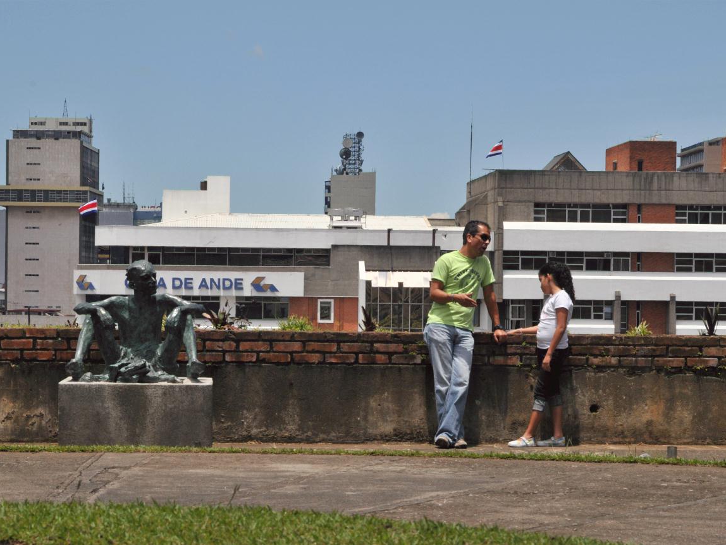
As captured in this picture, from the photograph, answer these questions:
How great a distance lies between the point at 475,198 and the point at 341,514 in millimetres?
68591

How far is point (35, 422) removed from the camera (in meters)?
8.77

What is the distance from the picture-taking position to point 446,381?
8367mm

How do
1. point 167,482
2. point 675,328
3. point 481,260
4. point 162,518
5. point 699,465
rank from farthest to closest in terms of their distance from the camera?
point 675,328, point 481,260, point 699,465, point 167,482, point 162,518

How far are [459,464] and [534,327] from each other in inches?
85.9

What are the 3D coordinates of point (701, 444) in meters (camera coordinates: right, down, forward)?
(2.98, 1.52, 8.94)

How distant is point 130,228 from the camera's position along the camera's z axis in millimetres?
72399

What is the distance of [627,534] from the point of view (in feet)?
16.6

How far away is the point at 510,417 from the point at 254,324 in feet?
207

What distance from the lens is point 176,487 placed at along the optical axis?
6.08 metres

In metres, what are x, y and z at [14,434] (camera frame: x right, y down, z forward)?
(-3.02, 1.40, 8.74)

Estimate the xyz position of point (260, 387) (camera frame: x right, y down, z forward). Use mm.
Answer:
(-899, 1007, 8843)

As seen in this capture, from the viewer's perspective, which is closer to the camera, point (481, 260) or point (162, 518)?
point (162, 518)

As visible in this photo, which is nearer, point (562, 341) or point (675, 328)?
point (562, 341)

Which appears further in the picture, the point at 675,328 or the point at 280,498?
the point at 675,328

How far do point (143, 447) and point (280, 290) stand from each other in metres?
63.9

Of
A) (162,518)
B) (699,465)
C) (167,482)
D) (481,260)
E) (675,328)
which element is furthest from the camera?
(675,328)

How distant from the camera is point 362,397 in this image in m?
8.91

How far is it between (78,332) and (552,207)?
62030mm

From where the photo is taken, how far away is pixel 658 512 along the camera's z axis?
5.58m

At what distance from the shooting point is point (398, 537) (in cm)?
475

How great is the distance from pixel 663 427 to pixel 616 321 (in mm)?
57063

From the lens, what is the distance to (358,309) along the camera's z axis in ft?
229
